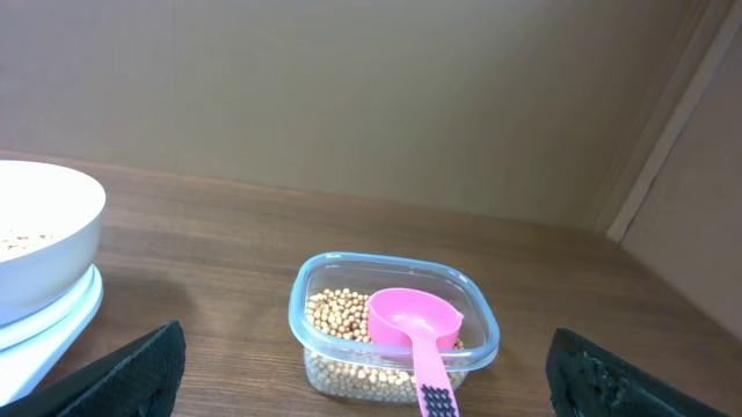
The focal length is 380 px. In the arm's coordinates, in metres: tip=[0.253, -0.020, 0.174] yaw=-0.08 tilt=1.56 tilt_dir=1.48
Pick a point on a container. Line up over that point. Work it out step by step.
Container: at (343, 360)
Spot straight below the gripper: below the picture
Error right in the picture ~ 0.007 m
Error up in the picture ~ 0.110 m
Picture right, in the arm's axes = (cos(yaw), sin(yaw)) = (cos(-0.08), sin(-0.08)) = (0.997, -0.080)
Picture up, in the arm's axes = (-sin(yaw), cos(yaw)) = (0.080, 0.997)
Move = error right * picture right + error up * picture up = 0.007 * (0.997, -0.080) + 0.110 * (0.080, 0.997) = (0.016, 0.109) m
Goal = tip + move = (0.253, -0.020) + (0.016, 0.109) = (0.269, 0.089) m
Length of the move = sqrt(0.016**2 + 0.109**2) = 0.110 m
Already lined up (within 0.02 m)? 0.110 >= 0.02, so no
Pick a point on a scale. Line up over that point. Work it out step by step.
Scale: at (37, 337)
Spot straight below the gripper: below the picture
Error right in the picture ~ -0.206 m
Error up in the picture ~ 0.127 m
Picture right, in the arm's axes = (cos(yaw), sin(yaw)) = (cos(-0.08), sin(-0.08)) = (0.997, -0.080)
Picture up, in the arm's axes = (-sin(yaw), cos(yaw)) = (0.080, 0.997)
Move = error right * picture right + error up * picture up = -0.206 * (0.997, -0.080) + 0.127 * (0.080, 0.997) = (-0.195, 0.143) m
Goal = tip + move = (0.253, -0.020) + (-0.195, 0.143) = (0.058, 0.123) m
Length of the move = sqrt((-0.195)**2 + 0.143**2) = 0.242 m
Already lined up (within 0.02 m)? 0.242 >= 0.02, so no
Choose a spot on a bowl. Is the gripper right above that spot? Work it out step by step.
Bowl: at (52, 197)
Spot straight below the gripper: below the picture
Error right in the picture ~ -0.264 m
Error up in the picture ~ 0.231 m
Picture right, in the arm's axes = (cos(yaw), sin(yaw)) = (cos(-0.08), sin(-0.08)) = (0.997, -0.080)
Picture up, in the arm's axes = (-sin(yaw), cos(yaw)) = (0.080, 0.997)
Move = error right * picture right + error up * picture up = -0.264 * (0.997, -0.080) + 0.231 * (0.080, 0.997) = (-0.245, 0.251) m
Goal = tip + move = (0.253, -0.020) + (-0.245, 0.251) = (0.008, 0.231) m
Length of the move = sqrt((-0.245)**2 + 0.251**2) = 0.351 m
Lined up (within 0.02 m)? 0.351 >= 0.02, so no
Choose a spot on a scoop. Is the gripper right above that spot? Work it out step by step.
Scoop: at (413, 317)
Spot straight below the gripper: below the picture
Error right in the picture ~ 0.067 m
Error up in the picture ~ 0.183 m
Picture right, in the arm's axes = (cos(yaw), sin(yaw)) = (cos(-0.08), sin(-0.08)) = (0.997, -0.080)
Picture up, in the arm's axes = (-sin(yaw), cos(yaw)) = (0.080, 0.997)
Move = error right * picture right + error up * picture up = 0.067 * (0.997, -0.080) + 0.183 * (0.080, 0.997) = (0.081, 0.177) m
Goal = tip + move = (0.253, -0.020) + (0.081, 0.177) = (0.334, 0.157) m
Length of the move = sqrt(0.081**2 + 0.177**2) = 0.195 m
Lined up (within 0.02 m)? 0.195 >= 0.02, so no
